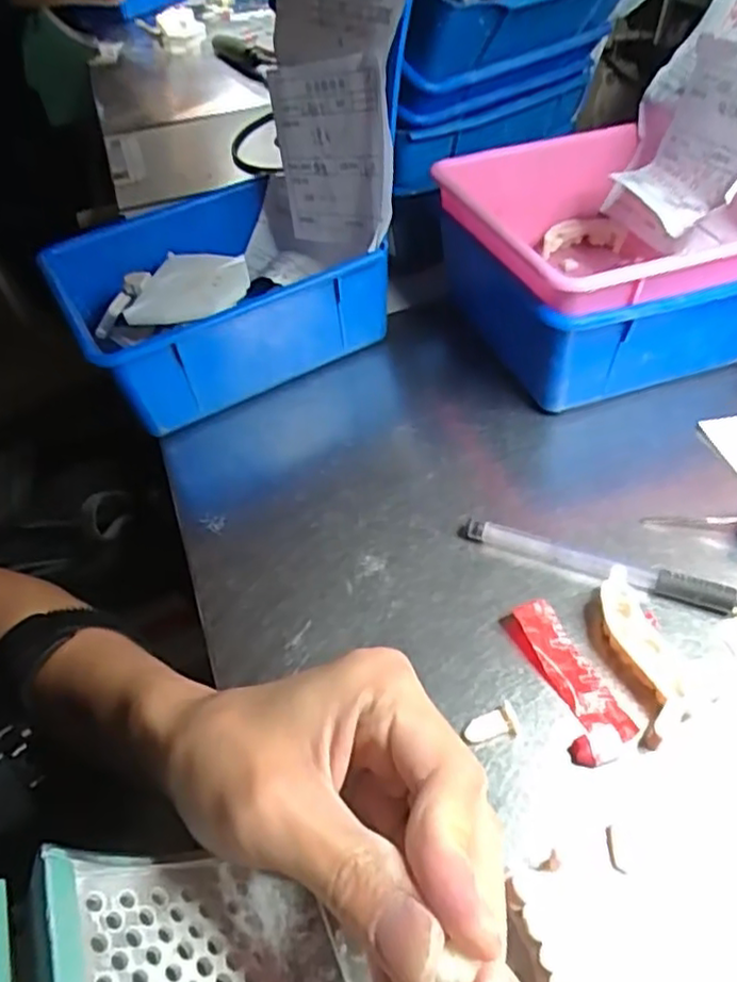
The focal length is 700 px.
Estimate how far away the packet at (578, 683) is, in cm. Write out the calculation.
Endpoints: (510, 612), (616, 758)
Physical span: about 6.9 cm
Span in pixels = sqrt((616 - 510)^2 + (758 - 612)^2) = 180 px
Distance from the camera = focal length * physical span / span in pixels = 700 * 6.9 / 180 = 26.8 cm
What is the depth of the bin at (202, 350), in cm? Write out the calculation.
Endpoints: (105, 368), (386, 247)
Physical span: about 18.7 cm
Span in pixels = sqrt((386 - 105)^2 + (368 - 247)^2) = 306 px
Distance from the camera = focal length * physical span / span in pixels = 700 * 18.7 / 306 = 42.8 cm
